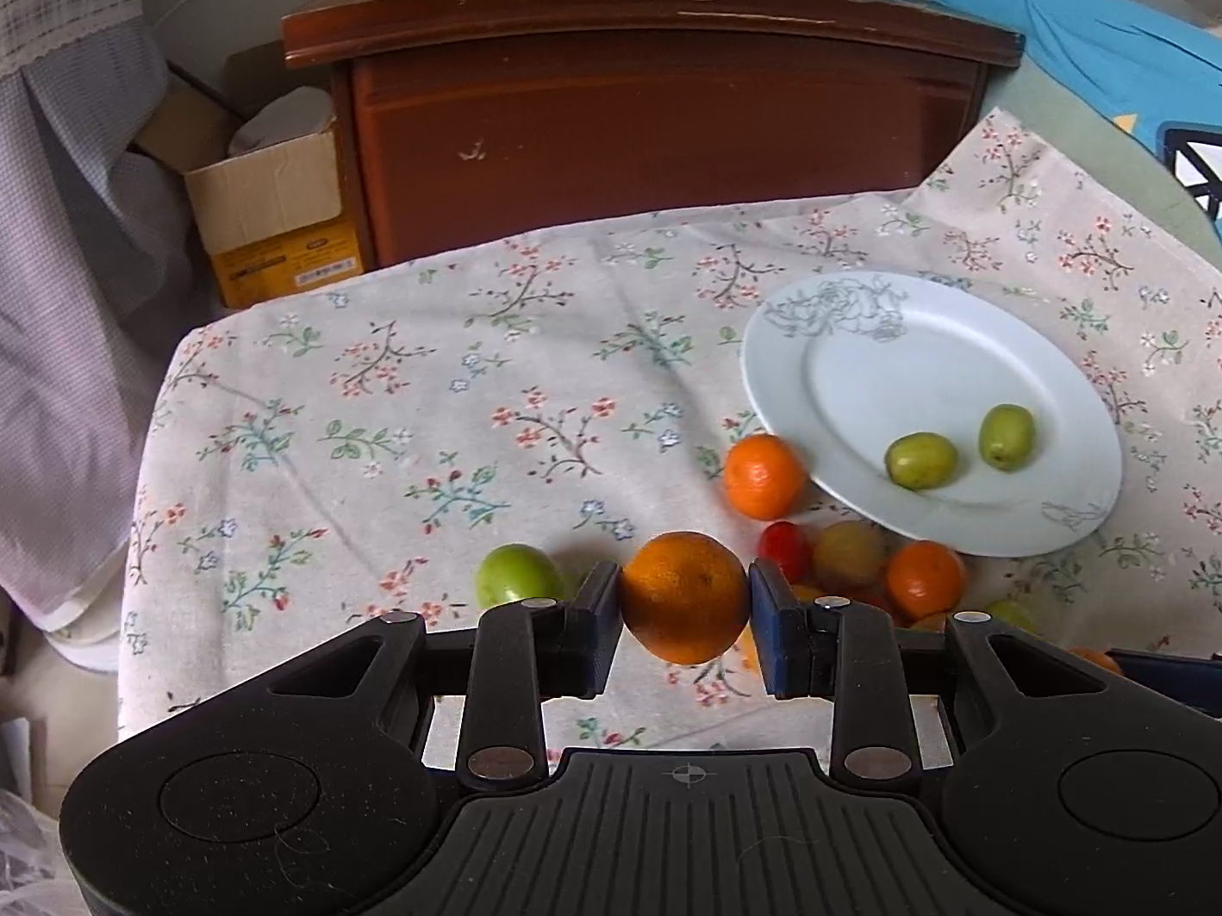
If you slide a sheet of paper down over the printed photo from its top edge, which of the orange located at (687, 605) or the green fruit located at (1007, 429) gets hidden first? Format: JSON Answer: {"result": "the green fruit"}
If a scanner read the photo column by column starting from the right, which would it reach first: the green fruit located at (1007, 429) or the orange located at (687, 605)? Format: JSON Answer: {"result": "the green fruit"}
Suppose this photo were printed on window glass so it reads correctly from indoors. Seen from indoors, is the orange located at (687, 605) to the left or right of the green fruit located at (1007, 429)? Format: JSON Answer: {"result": "left"}
